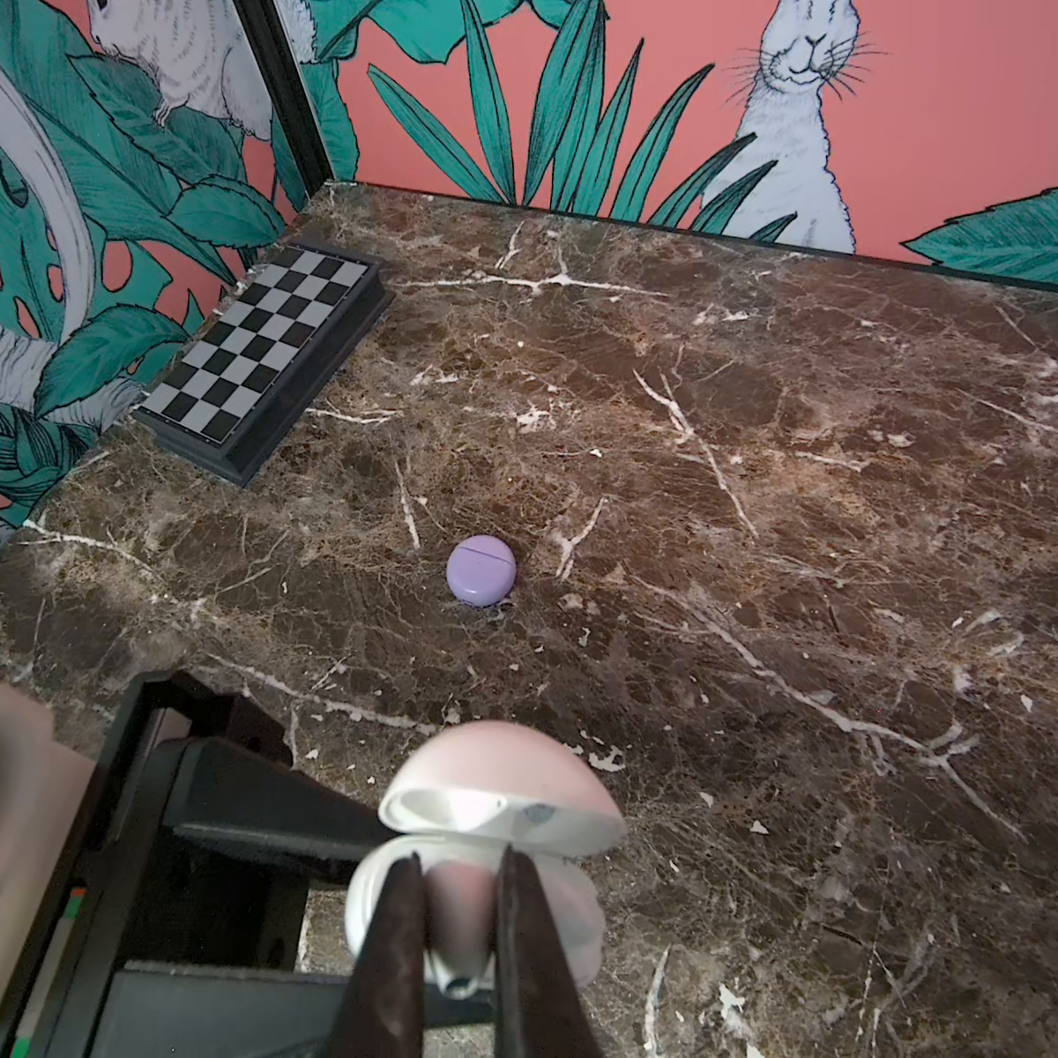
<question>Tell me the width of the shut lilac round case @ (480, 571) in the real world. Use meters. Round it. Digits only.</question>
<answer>0.05</answer>
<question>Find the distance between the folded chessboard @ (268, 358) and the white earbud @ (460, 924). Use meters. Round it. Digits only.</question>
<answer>0.53</answer>
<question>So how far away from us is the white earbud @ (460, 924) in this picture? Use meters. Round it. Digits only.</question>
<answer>0.10</answer>
